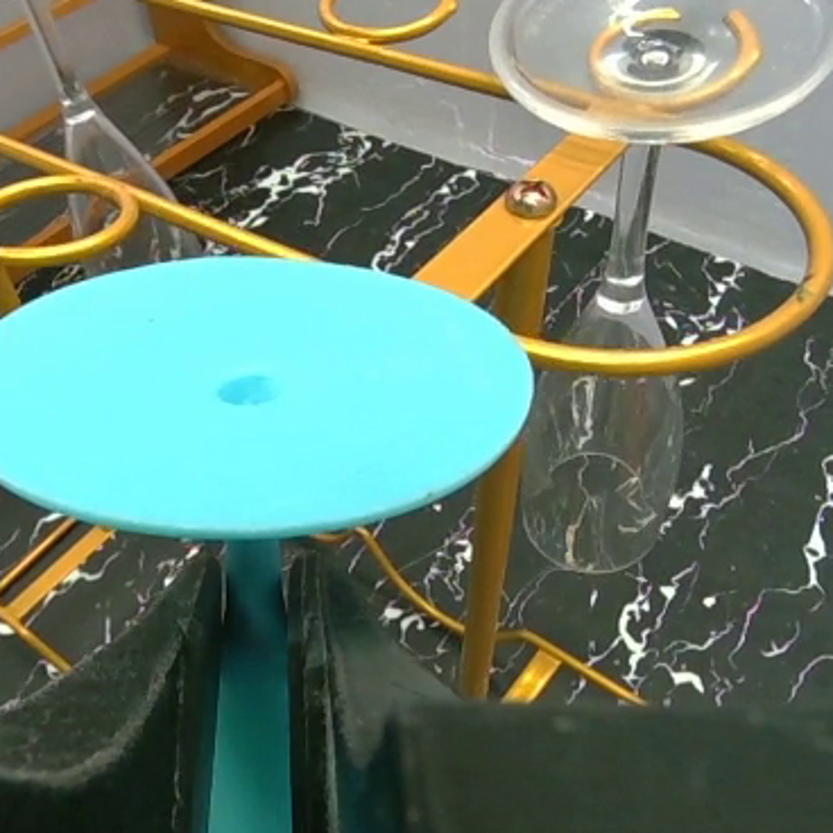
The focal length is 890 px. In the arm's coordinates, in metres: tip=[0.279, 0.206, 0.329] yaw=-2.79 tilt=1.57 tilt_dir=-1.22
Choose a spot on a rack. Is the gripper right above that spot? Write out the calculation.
Rack: at (499, 256)
Going straight down, the gripper lands at: (263, 570)
Offset right in the picture: about 0.045 m
Offset up in the picture: about 0.045 m
Picture right, in the arm's axes = (cos(yaw), sin(yaw)) = (cos(-2.79), sin(-2.79)) = (-0.939, -0.344)
Picture up, in the arm's axes = (-sin(yaw), cos(yaw)) = (0.344, -0.939)
Move = offset right * picture right + offset up * picture up = 0.045 * (-0.939, -0.344) + 0.045 * (0.344, -0.939) = (-0.027, -0.058) m
New position = tip + move = (0.279, 0.206) + (-0.027, -0.058) = (0.252, 0.148) m
Length of the move = sqrt((-0.027)^2 + (-0.058)^2) = 0.064 m
Lined up (within 0.02 m)? 0.064 >= 0.02, so no
